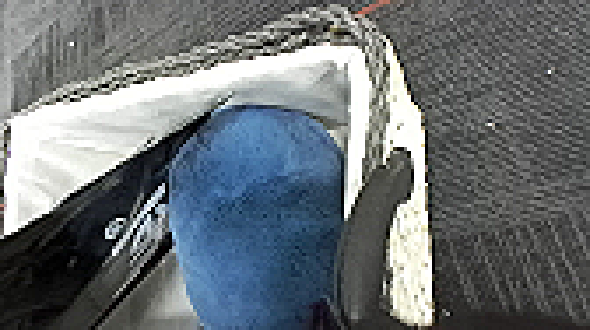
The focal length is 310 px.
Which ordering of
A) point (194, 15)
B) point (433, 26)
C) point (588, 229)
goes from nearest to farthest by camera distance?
point (588, 229) → point (433, 26) → point (194, 15)

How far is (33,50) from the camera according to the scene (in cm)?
71.7

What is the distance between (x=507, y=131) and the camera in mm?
251

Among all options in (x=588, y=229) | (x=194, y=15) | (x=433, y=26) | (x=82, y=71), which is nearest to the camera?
(x=588, y=229)

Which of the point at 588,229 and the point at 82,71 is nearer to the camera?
the point at 588,229

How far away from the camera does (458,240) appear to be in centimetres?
25.8

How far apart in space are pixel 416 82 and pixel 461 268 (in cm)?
16.9

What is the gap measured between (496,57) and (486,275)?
0.597ft

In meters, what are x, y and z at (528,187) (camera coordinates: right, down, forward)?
(0.190, 0.016, 0.240)

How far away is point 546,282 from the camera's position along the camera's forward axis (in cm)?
22.8

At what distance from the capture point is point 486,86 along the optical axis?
26.1 centimetres

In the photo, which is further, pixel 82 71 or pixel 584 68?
pixel 82 71

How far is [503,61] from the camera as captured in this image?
25.7 centimetres

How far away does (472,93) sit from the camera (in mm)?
266

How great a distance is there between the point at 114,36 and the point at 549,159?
2.111 ft

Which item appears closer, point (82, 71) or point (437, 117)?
point (437, 117)

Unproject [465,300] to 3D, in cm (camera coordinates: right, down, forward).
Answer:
(14.7, 10.9, 25.0)

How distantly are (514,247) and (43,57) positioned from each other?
35.58 inches

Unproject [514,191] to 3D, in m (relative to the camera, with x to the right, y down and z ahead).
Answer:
(0.182, 0.019, 0.244)

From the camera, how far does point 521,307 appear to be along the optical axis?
23.2cm

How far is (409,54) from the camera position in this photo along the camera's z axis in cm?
29.3

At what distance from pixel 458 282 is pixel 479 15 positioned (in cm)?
23.2

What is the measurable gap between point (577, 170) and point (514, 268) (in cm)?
8.7
